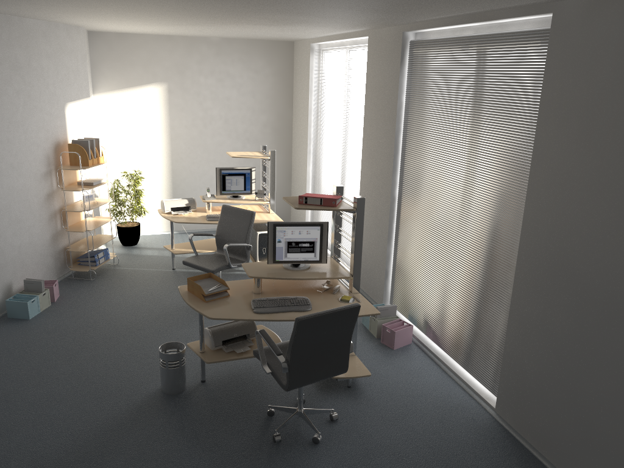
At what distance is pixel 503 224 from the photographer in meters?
4.10

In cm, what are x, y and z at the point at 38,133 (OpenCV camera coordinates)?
(-306, -113, 604)

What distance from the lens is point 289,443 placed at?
383 centimetres

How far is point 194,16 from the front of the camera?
5017mm

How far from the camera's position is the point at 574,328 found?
3395mm

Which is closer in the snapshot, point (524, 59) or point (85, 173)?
point (524, 59)

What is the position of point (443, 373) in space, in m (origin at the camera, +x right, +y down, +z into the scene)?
(1.17, 1.24, 4.80)

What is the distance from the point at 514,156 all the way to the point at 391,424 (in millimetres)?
2182

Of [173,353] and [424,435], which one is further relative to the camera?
[173,353]

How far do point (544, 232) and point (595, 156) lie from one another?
62 cm

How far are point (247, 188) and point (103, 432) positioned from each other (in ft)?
12.9

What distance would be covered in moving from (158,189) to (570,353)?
657cm

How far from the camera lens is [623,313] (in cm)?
305

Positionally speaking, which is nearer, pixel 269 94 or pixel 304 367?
pixel 304 367

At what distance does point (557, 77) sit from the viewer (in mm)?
3401

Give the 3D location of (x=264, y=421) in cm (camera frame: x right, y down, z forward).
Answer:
(-36, 141, 406)

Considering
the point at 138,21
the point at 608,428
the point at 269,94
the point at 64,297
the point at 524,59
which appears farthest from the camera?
the point at 269,94

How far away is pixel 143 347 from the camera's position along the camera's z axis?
5082 mm

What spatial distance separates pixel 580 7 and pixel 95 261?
579 centimetres

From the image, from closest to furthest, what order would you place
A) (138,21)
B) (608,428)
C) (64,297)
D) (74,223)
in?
(608,428), (138,21), (64,297), (74,223)

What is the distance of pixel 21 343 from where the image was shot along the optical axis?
5080 mm

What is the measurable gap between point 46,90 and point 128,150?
205 cm

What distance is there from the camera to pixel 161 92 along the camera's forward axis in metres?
8.04
